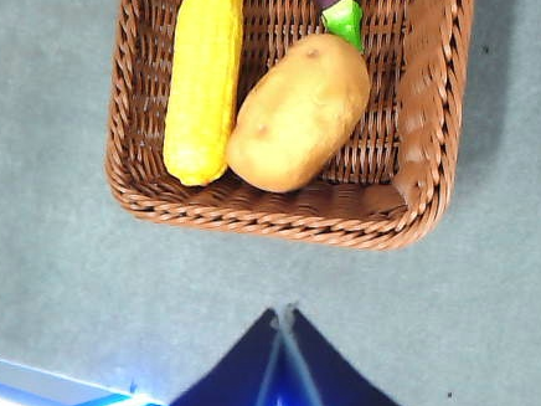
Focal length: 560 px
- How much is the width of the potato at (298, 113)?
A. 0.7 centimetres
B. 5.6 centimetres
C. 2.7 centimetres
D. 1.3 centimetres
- B.
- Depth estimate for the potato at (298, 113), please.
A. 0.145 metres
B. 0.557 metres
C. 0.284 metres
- C.
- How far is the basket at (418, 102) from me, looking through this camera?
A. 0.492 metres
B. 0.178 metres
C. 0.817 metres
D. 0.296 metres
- D.
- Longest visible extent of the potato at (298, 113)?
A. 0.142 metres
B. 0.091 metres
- B.
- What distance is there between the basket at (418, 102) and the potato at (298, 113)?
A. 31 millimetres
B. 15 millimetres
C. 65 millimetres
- C.
